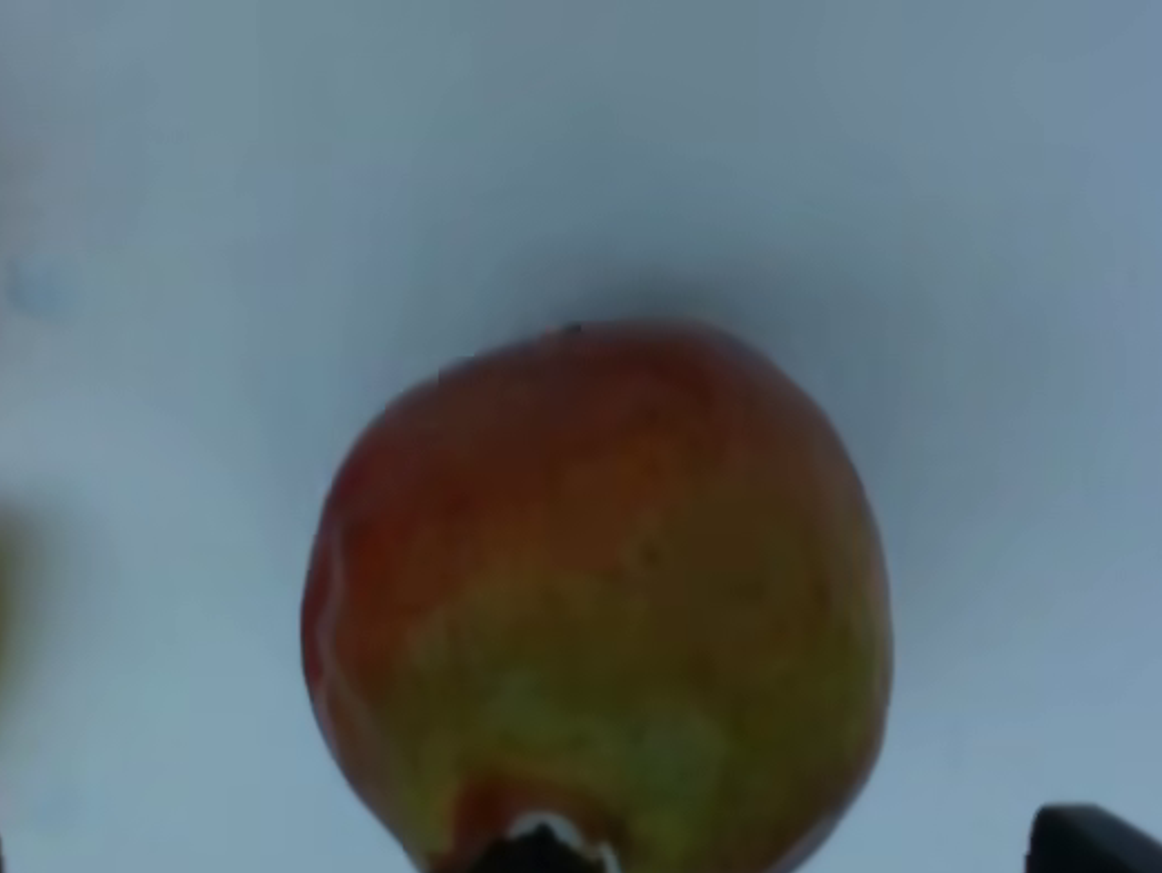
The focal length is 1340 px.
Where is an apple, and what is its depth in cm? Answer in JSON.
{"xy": [597, 626], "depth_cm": 15.2}
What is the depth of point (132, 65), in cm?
21.3
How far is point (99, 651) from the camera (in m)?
0.24
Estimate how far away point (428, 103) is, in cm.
21.2
